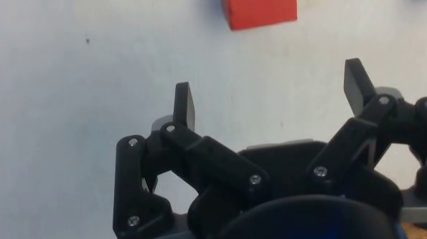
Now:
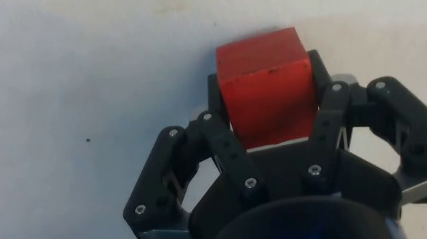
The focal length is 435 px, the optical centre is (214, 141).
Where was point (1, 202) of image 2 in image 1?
out of view
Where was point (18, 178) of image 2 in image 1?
[18, 74]
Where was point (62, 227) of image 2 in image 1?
[53, 129]
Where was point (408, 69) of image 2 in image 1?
[368, 3]
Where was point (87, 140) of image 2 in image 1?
[87, 41]
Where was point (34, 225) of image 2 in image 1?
[27, 124]
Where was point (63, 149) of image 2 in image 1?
[64, 48]
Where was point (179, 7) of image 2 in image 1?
out of view
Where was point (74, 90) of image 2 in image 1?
out of view
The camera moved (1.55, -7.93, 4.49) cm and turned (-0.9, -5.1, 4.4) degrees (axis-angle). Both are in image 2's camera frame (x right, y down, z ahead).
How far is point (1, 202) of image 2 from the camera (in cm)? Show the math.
In image 1: out of view, so can't triangulate
Depth by eye ≈ 34.6 cm
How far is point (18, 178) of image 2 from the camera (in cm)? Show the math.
In image 1: (18, 74)
Lens distortion: small
Without the rotation = (18, 74) rotated by (0.9, 5.1, -4.4) degrees = (58, 83)
Parallax in y = 83 − 178 = -95 px
Pixels from centre = 83 − 141 = -58 px
Depth = (focal length × move down − pixels from centre × move ahead) / parallax = (435 × (-7.93) − (-58) × 4.49) / (-95) = (-3449.55 − (-260.42)) / (-95) = -3189.13 / (-95) = 33.6 cm
